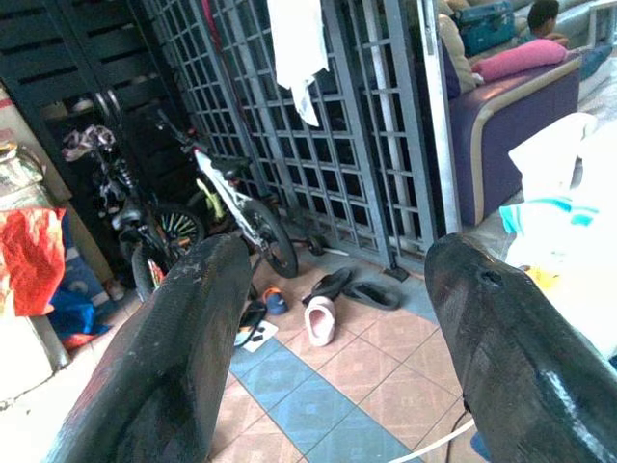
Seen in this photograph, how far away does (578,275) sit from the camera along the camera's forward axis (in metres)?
0.27

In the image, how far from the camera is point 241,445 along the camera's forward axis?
104.9 centimetres

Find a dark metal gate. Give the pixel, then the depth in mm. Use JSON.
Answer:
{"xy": [318, 125], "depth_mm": 1450}

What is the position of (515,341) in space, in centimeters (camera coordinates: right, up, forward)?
(3.3, -1.9, 6.5)

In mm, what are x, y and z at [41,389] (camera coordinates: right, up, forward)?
(-1022, -600, 1461)

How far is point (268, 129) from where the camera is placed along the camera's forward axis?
1.71 meters

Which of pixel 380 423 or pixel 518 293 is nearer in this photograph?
pixel 518 293

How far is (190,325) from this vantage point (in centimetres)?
6.6

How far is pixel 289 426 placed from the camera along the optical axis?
1054 millimetres

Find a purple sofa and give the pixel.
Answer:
(500, 106)

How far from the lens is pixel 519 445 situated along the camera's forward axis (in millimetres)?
66

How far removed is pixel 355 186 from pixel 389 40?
0.56 metres

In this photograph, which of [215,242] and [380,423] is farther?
[380,423]

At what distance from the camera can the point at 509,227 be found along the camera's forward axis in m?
0.33

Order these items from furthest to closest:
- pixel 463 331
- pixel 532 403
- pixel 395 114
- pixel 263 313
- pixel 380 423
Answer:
pixel 263 313, pixel 395 114, pixel 380 423, pixel 463 331, pixel 532 403

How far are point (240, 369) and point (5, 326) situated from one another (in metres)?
0.91

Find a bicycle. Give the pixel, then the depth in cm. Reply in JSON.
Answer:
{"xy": [230, 205], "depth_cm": 176.3}

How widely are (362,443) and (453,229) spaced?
74.7 centimetres

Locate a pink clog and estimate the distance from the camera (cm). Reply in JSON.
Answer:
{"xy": [320, 320], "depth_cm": 131.7}

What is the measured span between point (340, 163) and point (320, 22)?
480 mm

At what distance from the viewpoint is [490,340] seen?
72 millimetres

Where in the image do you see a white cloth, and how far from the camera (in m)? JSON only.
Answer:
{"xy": [296, 44], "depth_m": 1.219}
